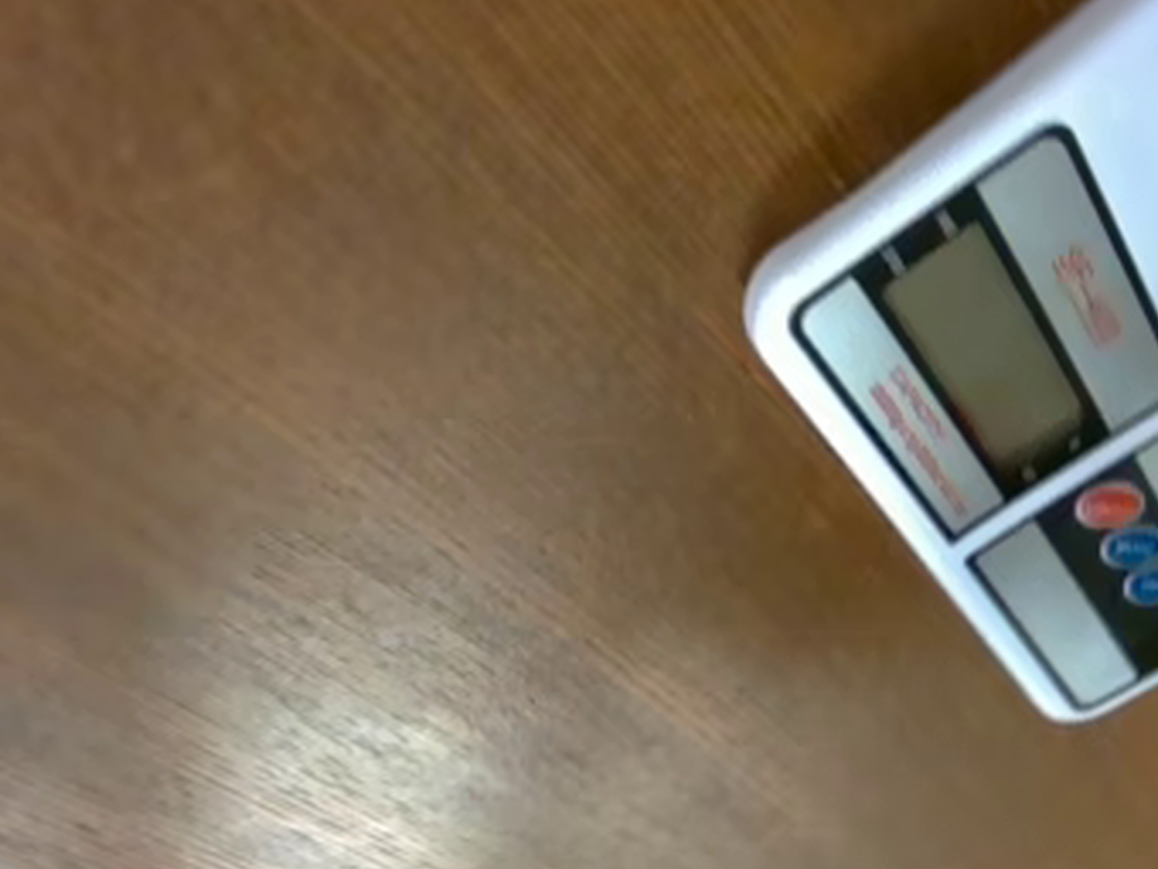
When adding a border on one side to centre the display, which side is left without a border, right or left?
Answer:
left
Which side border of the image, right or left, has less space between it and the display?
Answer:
right
